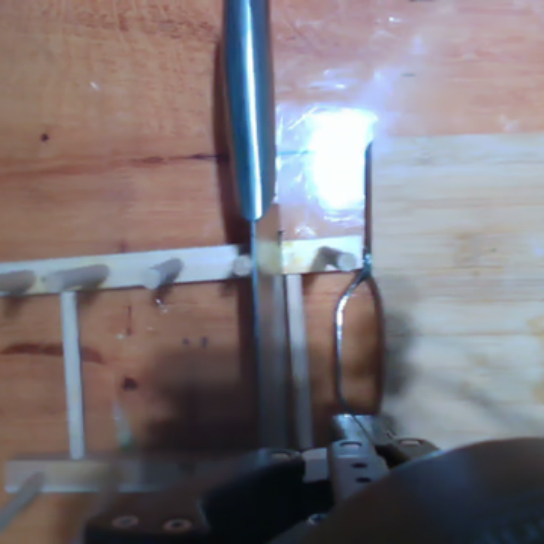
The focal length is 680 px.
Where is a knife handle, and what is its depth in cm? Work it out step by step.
Location: (248, 52)
Endpoints: (229, 111), (274, 109)
Span in pixels = √((274 − 229)² + (111 − 109)²) = 45 px
True span ≈ 2.0 cm
Distance = focal length × true span / span in pixels = 680 × 2.0 / 45 = 30.2 cm
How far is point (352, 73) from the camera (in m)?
0.396
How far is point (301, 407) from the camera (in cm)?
39.0
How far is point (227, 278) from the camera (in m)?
0.402
